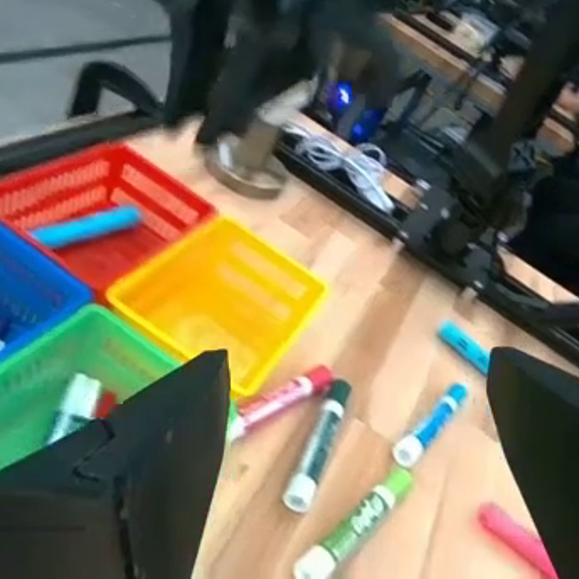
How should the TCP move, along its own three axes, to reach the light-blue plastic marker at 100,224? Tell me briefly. Go 19.0 cm left, 5.5 cm down and 34.4 cm forward.
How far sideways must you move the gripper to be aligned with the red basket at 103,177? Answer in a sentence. Taken left-right from the claw, the red basket at 103,177 is located 19.5 cm left.
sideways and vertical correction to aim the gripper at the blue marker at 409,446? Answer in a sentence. To center the blue marker at 409,446 on the tool axis, the gripper moves 6.3 cm right and 21.1 cm down.
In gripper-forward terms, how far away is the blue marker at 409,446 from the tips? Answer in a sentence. Measured along the approach axis, the fingertips are short of the blue marker at 409,446 by 25.9 cm.
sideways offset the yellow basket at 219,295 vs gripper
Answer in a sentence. Lining my fingers up with the yellow basket at 219,295 takes a sideways move of 9.4 cm left.
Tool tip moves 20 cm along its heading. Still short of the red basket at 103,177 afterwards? yes
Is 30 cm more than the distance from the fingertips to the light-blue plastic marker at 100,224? no
